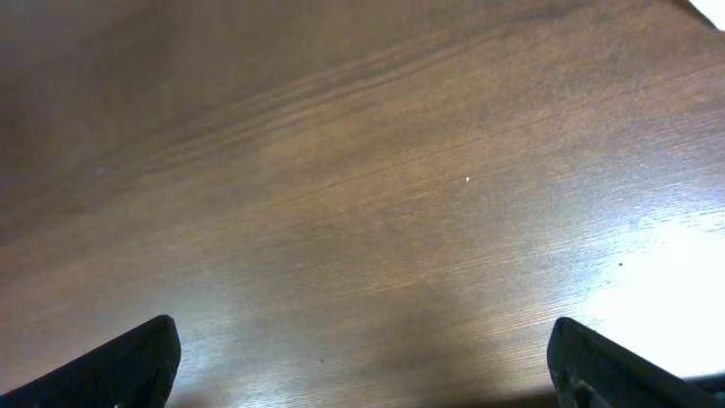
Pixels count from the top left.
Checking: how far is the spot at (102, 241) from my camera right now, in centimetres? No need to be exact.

Its depth is about 42 cm.

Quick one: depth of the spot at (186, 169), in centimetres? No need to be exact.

Looks like 38 cm.

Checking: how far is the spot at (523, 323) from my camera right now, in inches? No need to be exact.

Maybe 13 in.

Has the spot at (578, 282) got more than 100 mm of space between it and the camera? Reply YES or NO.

YES

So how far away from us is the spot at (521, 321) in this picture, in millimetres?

Roughly 324 mm.

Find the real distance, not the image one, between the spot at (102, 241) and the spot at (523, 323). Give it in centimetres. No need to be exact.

approx 46 cm

